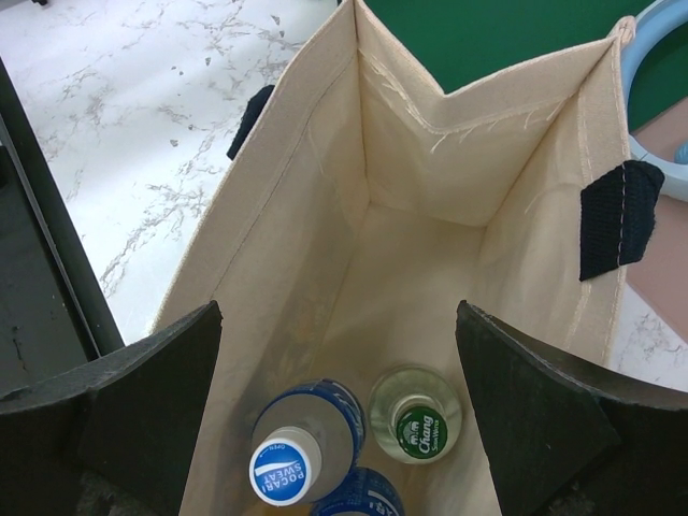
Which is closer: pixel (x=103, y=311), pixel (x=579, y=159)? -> Pixel (x=579, y=159).
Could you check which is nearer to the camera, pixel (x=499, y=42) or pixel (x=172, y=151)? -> Pixel (x=499, y=42).
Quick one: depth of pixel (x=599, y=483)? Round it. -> 0.07 meters.
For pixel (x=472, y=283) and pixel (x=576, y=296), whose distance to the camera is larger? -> Pixel (x=472, y=283).
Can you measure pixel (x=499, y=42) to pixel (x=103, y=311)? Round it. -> 0.48 meters.
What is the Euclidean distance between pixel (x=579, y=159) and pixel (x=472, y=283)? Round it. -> 0.23 meters.
